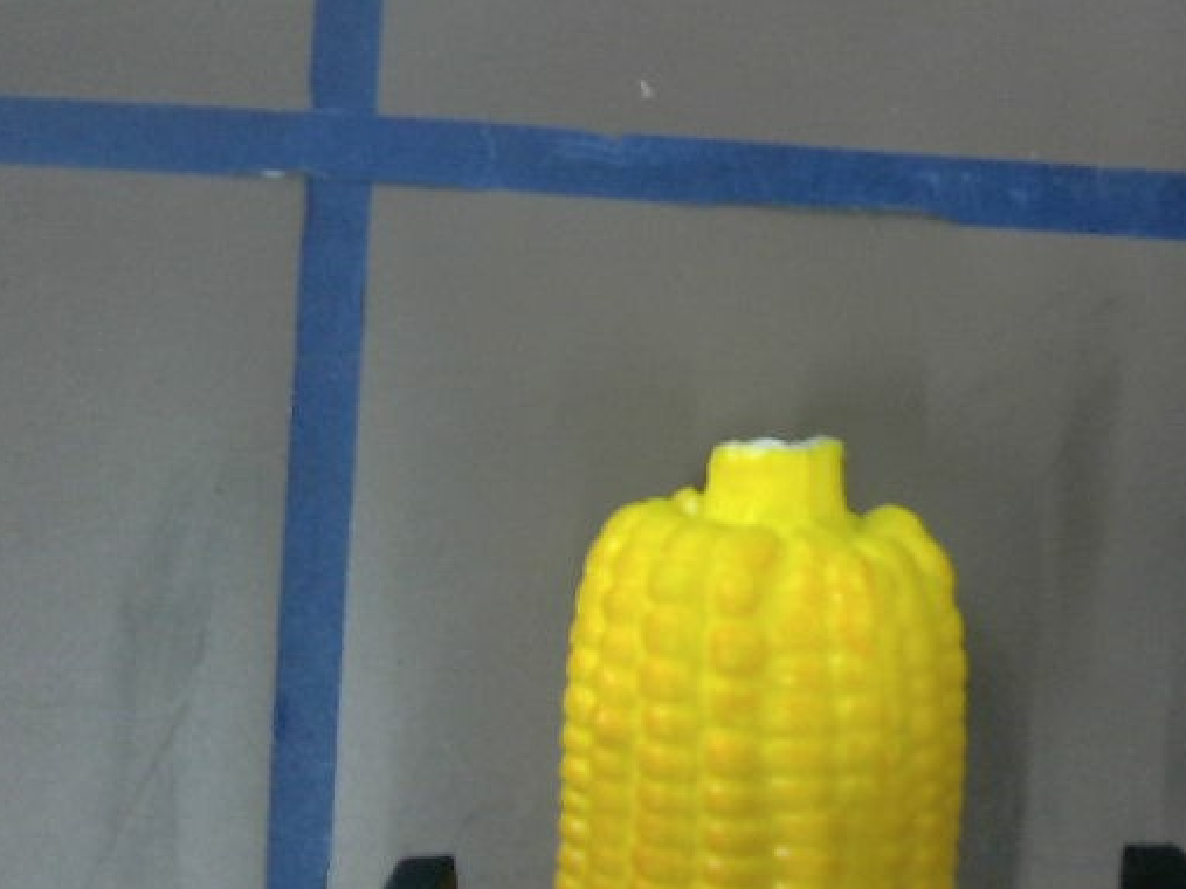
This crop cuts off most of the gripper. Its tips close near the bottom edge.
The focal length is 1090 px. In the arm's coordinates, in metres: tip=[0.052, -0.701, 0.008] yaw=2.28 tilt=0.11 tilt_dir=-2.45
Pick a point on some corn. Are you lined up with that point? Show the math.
Corn: pixel (768, 740)
Spot straight below the gripper: (782, 876)
Gap right in the image ≈ -0.004 m
Gap up in the image ≈ 0.030 m
Image right, in the arm's axes = (cos(yaw), sin(yaw)) = (cos(2.28), sin(2.28)) = (-0.651, 0.759)
Image up, in the arm's axes = (-sin(yaw), cos(yaw)) = (-0.759, -0.651)
Move = gap right × image right + gap up × image up = -0.004 × (-0.651, 0.759) + 0.030 × (-0.759, -0.651) = (-0.020, -0.023) m
Goal = tip + move = (0.052, -0.701) + (-0.020, -0.023) = (0.032, -0.724) m
Distance to move = √((-0.020)² + (-0.023)²) = 0.030 m
Lined up (within 0.02 m)? 0.030 ≥ 0.02, so no
